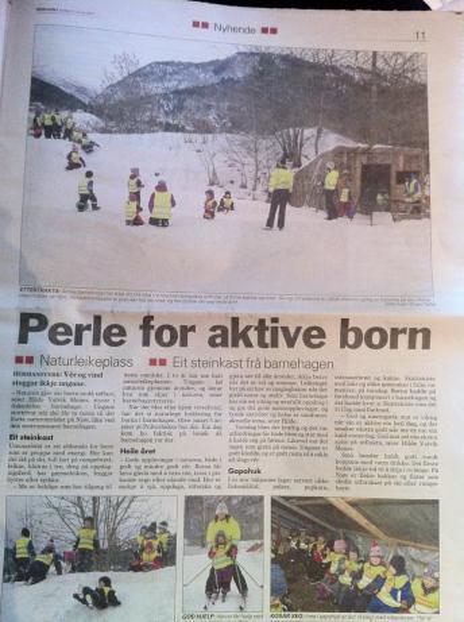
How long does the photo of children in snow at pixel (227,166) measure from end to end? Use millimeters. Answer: 245
